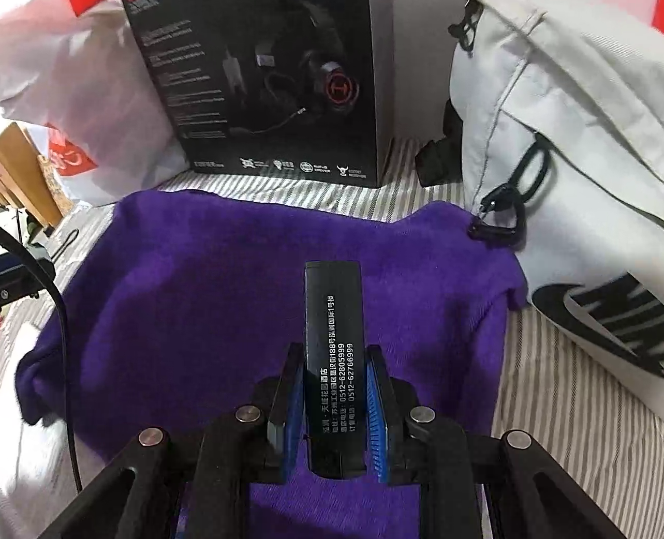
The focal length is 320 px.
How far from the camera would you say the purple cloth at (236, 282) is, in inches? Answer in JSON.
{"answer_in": 9.0}
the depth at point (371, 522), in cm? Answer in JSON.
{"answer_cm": 13.0}
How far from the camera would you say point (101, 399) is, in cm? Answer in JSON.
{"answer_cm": 18.3}
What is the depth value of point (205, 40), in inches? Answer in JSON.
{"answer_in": 7.3}
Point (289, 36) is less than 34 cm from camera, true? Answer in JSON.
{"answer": true}
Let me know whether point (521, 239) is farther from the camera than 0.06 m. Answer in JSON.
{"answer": true}
